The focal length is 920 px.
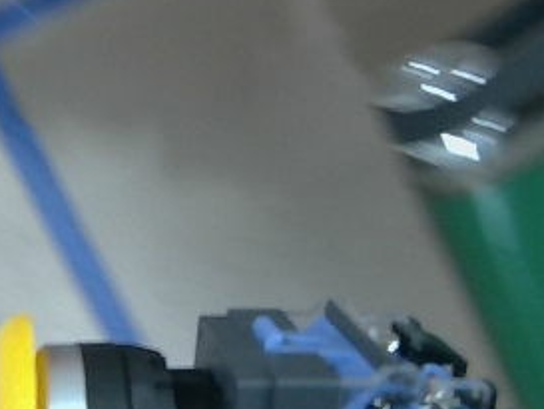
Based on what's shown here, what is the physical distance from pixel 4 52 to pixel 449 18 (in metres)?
0.134

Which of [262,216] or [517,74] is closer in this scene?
[517,74]

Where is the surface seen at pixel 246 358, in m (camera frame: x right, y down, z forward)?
(-0.004, 0.024, 0.148)

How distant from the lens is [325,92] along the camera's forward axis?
0.283 metres

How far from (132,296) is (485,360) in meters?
0.116

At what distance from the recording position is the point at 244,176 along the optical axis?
28.5 cm

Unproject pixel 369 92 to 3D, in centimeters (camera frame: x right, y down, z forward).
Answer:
(3.0, -3.4, 28.5)

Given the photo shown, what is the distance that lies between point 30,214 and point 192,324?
0.206 ft

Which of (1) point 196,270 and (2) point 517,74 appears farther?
(1) point 196,270

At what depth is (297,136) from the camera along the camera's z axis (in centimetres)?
28.5

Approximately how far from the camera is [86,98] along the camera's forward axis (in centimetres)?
26.8

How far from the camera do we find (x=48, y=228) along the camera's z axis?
278 millimetres

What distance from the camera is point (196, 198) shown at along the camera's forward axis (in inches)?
11.21

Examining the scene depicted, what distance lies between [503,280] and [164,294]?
103 millimetres

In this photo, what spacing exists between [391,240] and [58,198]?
10.5 centimetres

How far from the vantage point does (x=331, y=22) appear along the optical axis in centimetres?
27.7

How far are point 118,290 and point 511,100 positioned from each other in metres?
0.132

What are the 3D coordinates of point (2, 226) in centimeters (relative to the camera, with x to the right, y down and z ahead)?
(-8.1, 0.7, 27.5)

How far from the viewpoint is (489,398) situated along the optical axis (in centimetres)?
14.9

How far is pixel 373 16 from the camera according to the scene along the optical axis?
0.916 ft
